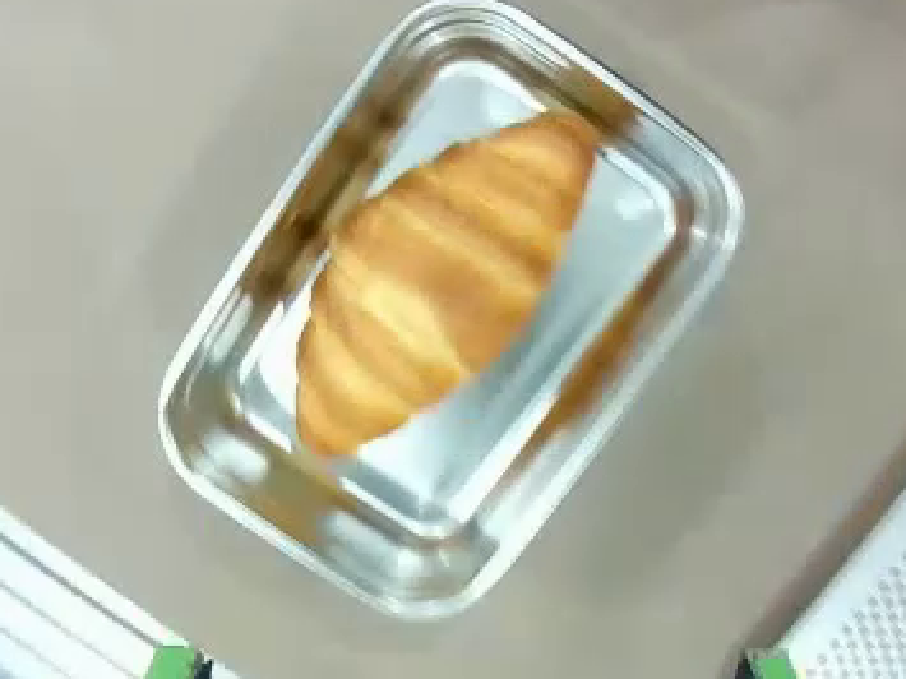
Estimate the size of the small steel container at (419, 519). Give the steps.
True size ≈ 18.6 cm
Edge pixels: (279, 544), (610, 75)
Apparent size = √((610 − 279)² + (544 − 75)²) = 574 px
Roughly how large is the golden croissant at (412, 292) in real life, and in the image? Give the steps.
True size ≈ 12.5 cm
Edge pixels: (299, 378), (593, 157)
Apparent size = √((593 − 299)² + (378 − 157)²) = 368 px
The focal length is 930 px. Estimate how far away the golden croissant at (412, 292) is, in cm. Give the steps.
Distance = focal length × true size ÷ apparent size = 930 × 12.5 ÷ 368 = 31.6 cm
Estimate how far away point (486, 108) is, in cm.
31.9
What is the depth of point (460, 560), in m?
0.322
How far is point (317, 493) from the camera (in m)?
0.339
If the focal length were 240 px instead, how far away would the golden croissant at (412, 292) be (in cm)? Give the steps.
Distance = focal length × true size ÷ apparent size = 240 × 12.5 ÷ 368 = 8.2 cm
